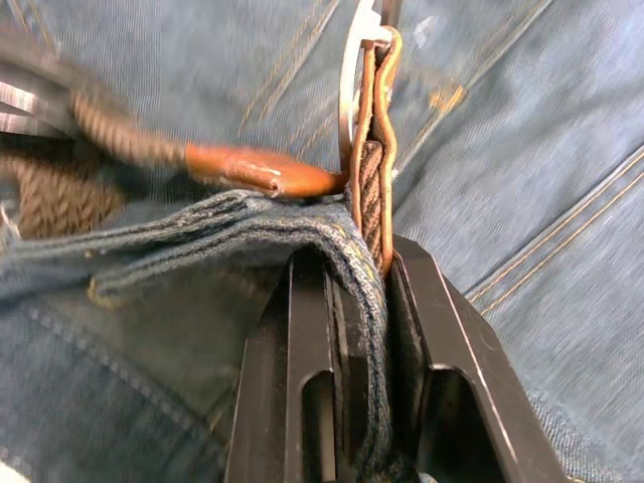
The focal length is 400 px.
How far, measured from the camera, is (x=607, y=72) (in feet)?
0.629

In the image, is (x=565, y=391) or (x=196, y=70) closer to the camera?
(x=565, y=391)

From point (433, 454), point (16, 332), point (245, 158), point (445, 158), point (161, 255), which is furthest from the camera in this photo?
point (445, 158)

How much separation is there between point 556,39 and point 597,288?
0.129 meters

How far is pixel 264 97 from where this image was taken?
0.627ft

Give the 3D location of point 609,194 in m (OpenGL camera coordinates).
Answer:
(0.127, 0.019, -0.175)

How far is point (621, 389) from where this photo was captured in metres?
0.147

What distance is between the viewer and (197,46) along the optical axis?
20.2cm

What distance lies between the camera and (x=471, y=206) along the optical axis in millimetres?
167

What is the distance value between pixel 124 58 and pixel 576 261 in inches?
9.00

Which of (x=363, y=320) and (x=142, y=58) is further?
(x=142, y=58)

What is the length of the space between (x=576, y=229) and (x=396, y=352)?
14.2cm

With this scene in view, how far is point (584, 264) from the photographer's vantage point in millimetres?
163

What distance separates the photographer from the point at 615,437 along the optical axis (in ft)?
0.460

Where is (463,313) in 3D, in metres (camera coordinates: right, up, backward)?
(0.023, -0.012, -0.065)

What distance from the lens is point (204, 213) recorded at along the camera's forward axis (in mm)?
85

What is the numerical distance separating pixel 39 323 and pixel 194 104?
0.374 ft

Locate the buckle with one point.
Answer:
(353, 59)
